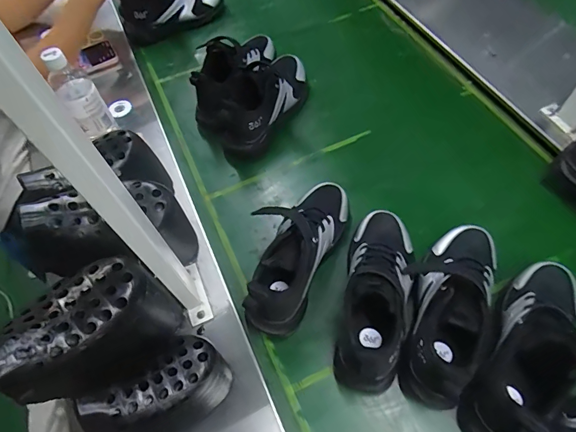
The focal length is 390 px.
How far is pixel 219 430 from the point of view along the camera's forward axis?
1.207 metres

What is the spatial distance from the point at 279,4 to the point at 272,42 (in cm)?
20.6

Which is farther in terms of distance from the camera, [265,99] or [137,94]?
[137,94]

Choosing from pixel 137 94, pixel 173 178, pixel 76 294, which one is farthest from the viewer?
pixel 137 94

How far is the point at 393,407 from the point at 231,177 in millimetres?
426

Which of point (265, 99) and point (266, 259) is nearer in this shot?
point (266, 259)

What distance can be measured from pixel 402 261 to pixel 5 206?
823 mm

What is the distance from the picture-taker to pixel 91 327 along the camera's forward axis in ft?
1.147

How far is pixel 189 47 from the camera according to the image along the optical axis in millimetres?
855

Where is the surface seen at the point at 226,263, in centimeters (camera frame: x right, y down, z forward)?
(-9.3, 7.3, 59.3)

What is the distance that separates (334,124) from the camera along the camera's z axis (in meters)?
0.714

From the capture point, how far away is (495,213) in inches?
23.99

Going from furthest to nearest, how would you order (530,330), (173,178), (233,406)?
(233,406)
(173,178)
(530,330)

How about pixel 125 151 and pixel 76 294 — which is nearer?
pixel 76 294

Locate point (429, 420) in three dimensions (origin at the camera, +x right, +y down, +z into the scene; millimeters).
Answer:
(170, 246, 471)

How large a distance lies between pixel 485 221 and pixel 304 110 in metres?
0.363

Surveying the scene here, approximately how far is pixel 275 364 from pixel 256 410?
0.855m

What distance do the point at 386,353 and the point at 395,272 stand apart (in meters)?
0.103

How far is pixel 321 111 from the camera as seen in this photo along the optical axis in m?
0.727

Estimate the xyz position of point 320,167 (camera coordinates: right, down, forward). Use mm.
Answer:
(55, -84, 670)

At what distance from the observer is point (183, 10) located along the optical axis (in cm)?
86.2

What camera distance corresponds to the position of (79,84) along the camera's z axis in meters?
0.611

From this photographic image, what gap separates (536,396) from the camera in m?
0.399
